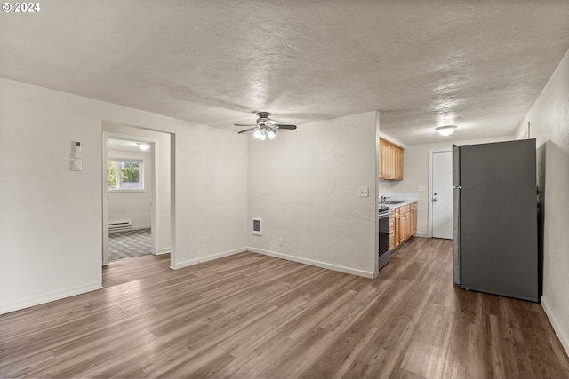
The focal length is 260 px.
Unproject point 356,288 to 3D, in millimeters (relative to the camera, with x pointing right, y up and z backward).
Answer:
(944, -1301, -3404)

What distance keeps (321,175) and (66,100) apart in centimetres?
356

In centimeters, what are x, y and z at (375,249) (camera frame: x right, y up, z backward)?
(133, -88, -377)

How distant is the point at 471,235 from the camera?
333cm

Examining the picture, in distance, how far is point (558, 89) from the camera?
7.70 feet

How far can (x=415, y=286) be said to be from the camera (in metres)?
3.46

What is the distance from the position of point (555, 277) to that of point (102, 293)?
4.91m

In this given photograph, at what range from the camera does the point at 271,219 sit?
5.04 meters

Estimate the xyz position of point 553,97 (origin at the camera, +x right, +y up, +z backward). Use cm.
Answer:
(262, 90, -252)

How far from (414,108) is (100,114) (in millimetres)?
4208

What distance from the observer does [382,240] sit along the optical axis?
4180mm

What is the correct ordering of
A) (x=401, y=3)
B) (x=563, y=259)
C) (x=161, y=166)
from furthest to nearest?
(x=161, y=166) → (x=563, y=259) → (x=401, y=3)

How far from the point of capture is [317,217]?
173 inches

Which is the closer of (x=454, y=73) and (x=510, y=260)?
(x=454, y=73)

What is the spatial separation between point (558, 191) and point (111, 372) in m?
4.02

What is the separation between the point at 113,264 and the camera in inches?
177

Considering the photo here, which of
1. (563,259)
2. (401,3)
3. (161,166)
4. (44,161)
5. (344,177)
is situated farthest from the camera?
(161,166)

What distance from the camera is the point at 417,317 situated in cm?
263

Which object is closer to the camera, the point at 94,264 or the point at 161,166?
the point at 94,264

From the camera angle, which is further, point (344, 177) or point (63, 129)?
point (344, 177)

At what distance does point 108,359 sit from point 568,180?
395 centimetres

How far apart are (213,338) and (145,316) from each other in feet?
2.97

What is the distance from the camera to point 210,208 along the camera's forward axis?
4.76 metres
